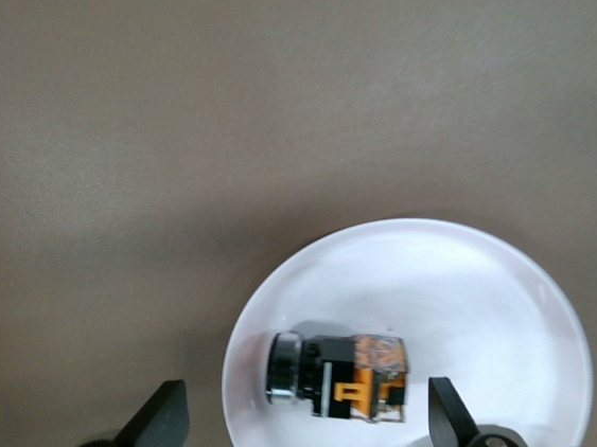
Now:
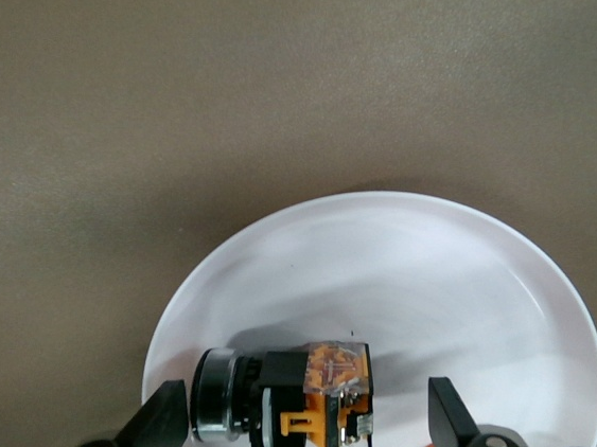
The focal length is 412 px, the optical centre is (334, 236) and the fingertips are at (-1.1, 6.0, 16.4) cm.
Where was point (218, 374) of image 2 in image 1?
[288, 352]
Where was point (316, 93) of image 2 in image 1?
[376, 142]
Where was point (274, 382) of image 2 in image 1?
[332, 358]
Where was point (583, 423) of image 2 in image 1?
[574, 415]
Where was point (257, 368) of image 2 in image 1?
[316, 349]
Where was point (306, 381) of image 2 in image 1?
[356, 360]
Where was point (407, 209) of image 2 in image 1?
[438, 233]
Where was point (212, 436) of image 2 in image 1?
[280, 400]
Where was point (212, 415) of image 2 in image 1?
[283, 383]
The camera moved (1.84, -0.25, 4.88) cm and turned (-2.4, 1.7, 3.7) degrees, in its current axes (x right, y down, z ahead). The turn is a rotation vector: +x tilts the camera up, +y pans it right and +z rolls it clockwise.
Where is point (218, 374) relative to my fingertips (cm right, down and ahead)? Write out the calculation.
Same point in image 1: (288, 352)
Lens distortion: small
Without the rotation = (288, 352) rotated by (2.4, -1.7, -3.7) degrees = (283, 337)
Parallax in x = 283 - 218 = 65 px
Pixels from centre = 283 - 334 = -51 px
Depth = (focal length * move right - pixels from centre * move ahead) / parallax = (412 * 1.84 - (-51) * 4.88) / 65 = (758.08 - (-248.88)) / 65 = 1006.96 / 65 = 15.5 cm
Right of the camera = (x - centre x) * depth / focal length = (218 - 334) * 15.5 / 412 = -4.4 cm
Down from the camera = (y - centre y) * depth / focal length = (374 - 236) * 15.5 / 412 = 5.2 cm
From the fingertips = (right, down, depth) - fingertips = (-4.4, 5.2, 15.5) - (-1.1, 6.0, 16.4) = (-3.3, -0.8, -0.9) cm
Between the fingers? maybe
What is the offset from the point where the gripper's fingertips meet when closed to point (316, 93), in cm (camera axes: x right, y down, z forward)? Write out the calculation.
Same point in image 1: (376, 142)
Lens distortion: small
Without the rotation = (376, 142) rotated by (2.4, -1.7, -3.7) degrees = (357, 122)
Parallax in x = 357 - 316 = 41 px
Pixels from centre = 357 - 334 = 23 px
Depth = (focal length * move right - pixels from centre * move ahead) / parallax = (412 * 1.84 - 23 * 4.88) / 41 = (758.08 - 112.24) / 41 = 645.84 / 41 = 15.8 cm
Right of the camera = (x - centre x) * depth / focal length = (316 - 334) * 15.8 / 412 = -0.7 cm
Down from the camera = (y - centre y) * depth / focal length = (93 - 236) * 15.8 / 412 = -5.5 cm
From the fingertips = (right, down, depth) - fingertips = (-0.7, -5.5, 15.8) - (-1.1, 6.0, 16.4) = (0.4, -11.5, -0.6) cm
Between the fingers? no
